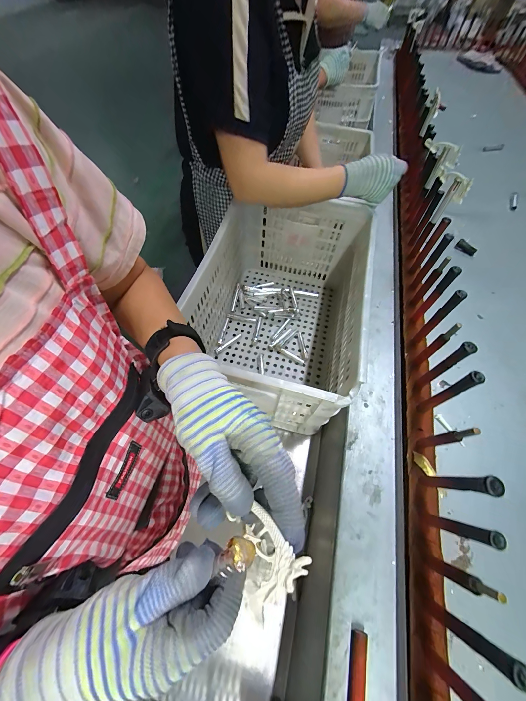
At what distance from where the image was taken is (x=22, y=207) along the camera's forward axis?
0.17 m

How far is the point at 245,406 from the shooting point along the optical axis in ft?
0.66

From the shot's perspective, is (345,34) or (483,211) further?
(345,34)

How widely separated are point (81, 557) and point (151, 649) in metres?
0.12

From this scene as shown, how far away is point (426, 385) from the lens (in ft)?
1.55

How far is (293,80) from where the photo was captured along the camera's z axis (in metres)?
0.47

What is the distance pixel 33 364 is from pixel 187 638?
8.07 inches

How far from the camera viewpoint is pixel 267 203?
569 millimetres

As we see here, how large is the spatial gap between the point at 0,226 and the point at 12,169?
0.04 metres

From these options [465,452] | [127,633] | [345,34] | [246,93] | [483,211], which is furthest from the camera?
[345,34]

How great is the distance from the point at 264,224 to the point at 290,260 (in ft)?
0.44

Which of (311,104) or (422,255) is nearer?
(311,104)

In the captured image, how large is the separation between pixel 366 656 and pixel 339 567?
0.286ft

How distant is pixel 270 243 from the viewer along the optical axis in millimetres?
812

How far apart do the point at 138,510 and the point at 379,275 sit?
73.3cm

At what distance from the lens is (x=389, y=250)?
2.397 feet

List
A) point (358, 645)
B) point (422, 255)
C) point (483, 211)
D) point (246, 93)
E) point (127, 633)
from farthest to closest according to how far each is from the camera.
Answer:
point (483, 211), point (422, 255), point (246, 93), point (358, 645), point (127, 633)

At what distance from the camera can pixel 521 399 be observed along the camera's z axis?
1.571 ft

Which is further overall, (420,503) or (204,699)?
(204,699)

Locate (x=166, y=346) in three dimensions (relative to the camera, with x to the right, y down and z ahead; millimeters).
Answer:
(-94, -4, 252)

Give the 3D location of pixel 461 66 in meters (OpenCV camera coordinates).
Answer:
(0.995, -1.420, 1.294)

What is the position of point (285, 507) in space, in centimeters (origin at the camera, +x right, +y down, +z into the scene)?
(1.5, 10.6, 17.4)

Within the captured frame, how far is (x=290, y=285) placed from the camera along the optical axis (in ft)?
2.86
